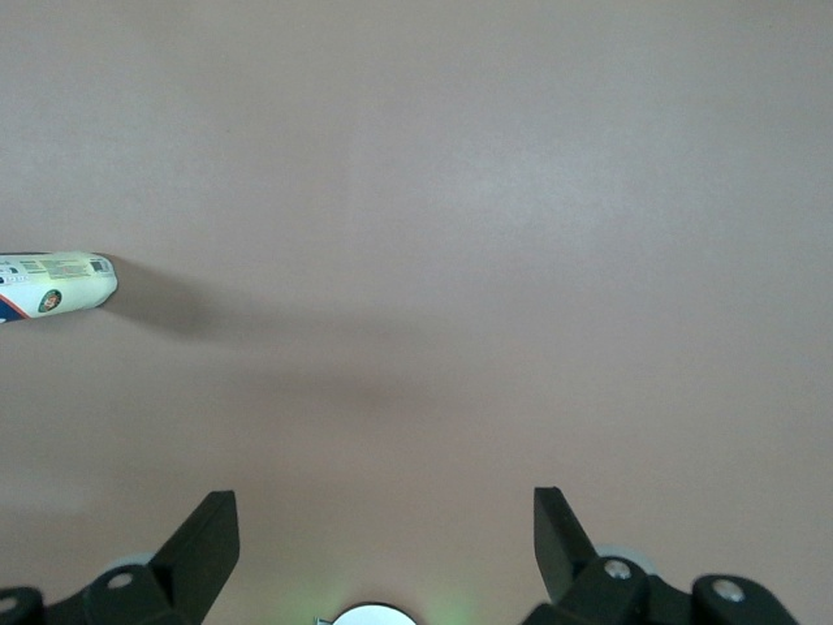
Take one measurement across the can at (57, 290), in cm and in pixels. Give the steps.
Actual size ≈ 7.1 cm
Edges: (57, 253), (58, 313)
Size in pixels = √((58 - 57)² + (313 - 253)²) = 60 px
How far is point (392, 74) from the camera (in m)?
0.603
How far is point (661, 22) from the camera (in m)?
0.576
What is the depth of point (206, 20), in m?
0.605
